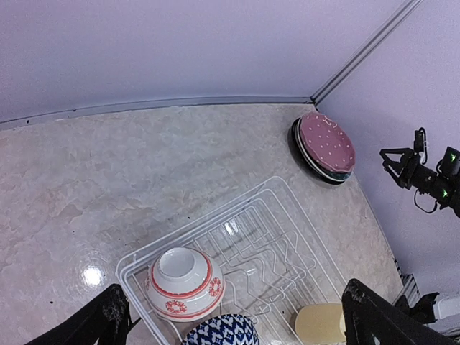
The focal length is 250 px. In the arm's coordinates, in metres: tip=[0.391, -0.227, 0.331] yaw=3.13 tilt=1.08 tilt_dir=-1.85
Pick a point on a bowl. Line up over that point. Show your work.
Bowl: pixel (185, 283)
Where the gripper would land: (141, 306)
Offset right in the image ≈ 0.039 m
Offset up in the image ≈ 0.031 m
Image right, in the arm's axes = (cos(yaw), sin(yaw)) = (cos(3.13), sin(3.13)) = (-1.000, 0.012)
Image up, in the arm's axes = (-sin(yaw), cos(yaw)) = (-0.012, -1.000)
Move = offset right * image right + offset up * image up = 0.039 * (-1.000, 0.012) + 0.031 * (-0.012, -1.000) = (-0.039, -0.031) m
New position = tip + move = (0.391, -0.227) + (-0.039, -0.031) = (0.352, -0.258) m
Length of the move = sqrt((-0.039)^2 + (-0.031)^2) = 0.050 m
Already lined up (within 0.02 m)? 0.050 >= 0.02, so no
